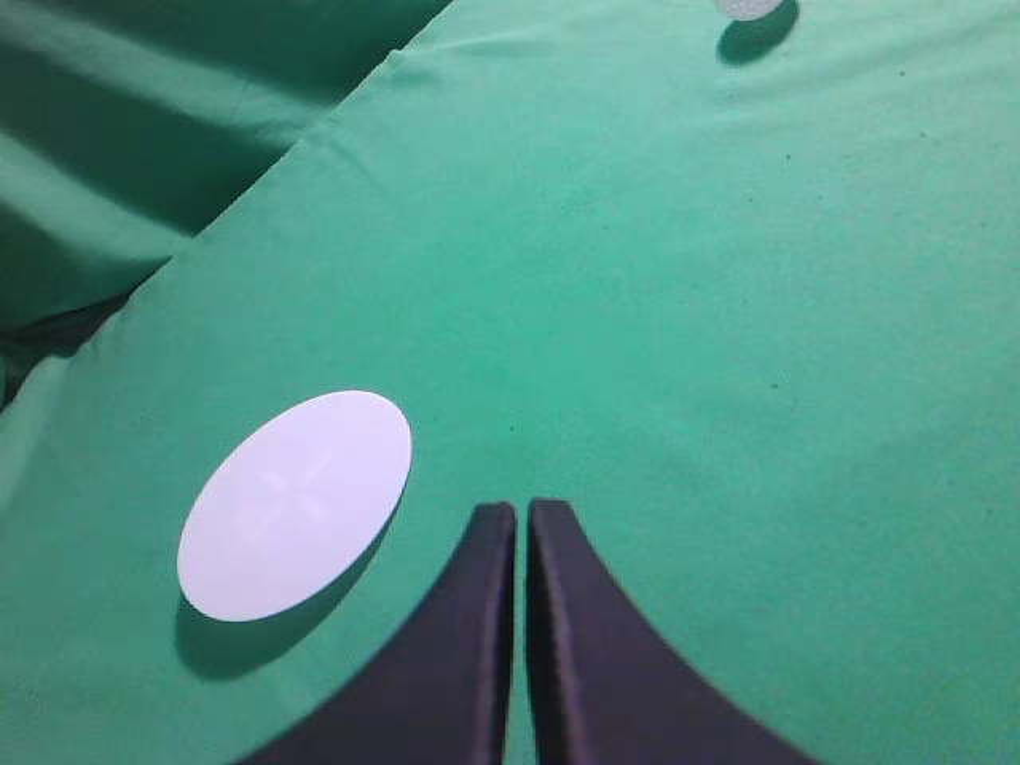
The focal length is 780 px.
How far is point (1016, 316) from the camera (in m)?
0.223
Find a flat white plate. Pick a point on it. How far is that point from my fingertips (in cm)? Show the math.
Where the fingertips would meet: pixel (524, 561), depth ≈ 12.0 cm
Flat white plate: pixel (295, 502), depth ≈ 34.7 cm
Ahead = object depth - fingertip depth = 34.7 - 12.0 = 22.7 cm
Right of the fingertips ≈ -9.7 cm
Down from the fingertips ≈ 3.3 cm
Total distance = √(ahead² + right² + down²) = √(22.7² + (-9.7)² + 3.3²) = 24.9 cm
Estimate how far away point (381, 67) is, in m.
0.677
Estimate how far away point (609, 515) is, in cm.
25.9
